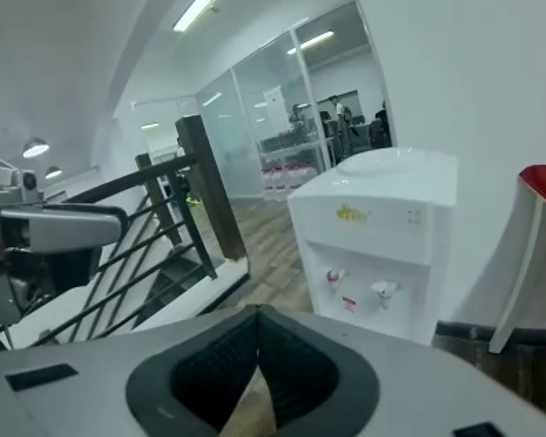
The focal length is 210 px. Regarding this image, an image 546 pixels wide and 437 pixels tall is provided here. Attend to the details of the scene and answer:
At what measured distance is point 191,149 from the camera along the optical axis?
1293 mm

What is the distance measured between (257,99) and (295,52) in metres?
0.909

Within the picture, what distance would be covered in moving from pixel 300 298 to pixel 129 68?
8.293 ft

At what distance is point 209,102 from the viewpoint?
134.18 inches

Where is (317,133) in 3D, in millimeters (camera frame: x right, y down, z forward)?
(622, -1166, 2723)

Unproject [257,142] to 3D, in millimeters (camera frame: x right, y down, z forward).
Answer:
(-245, -1279, 3328)

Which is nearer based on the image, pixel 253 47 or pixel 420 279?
pixel 420 279

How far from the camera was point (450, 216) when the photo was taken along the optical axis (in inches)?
8.47

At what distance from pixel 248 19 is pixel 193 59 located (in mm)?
1404

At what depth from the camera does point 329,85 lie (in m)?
4.603

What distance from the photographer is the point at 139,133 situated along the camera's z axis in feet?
9.599

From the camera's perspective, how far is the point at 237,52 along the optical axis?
2.606 meters

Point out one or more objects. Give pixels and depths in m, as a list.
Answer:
- dispenser [376,243]: 0.309 m

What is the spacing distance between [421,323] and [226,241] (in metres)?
1.414

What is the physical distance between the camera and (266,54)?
2.454 m

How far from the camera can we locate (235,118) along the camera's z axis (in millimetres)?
3282

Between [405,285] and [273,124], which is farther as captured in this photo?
[273,124]

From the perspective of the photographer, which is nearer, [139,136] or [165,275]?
[165,275]
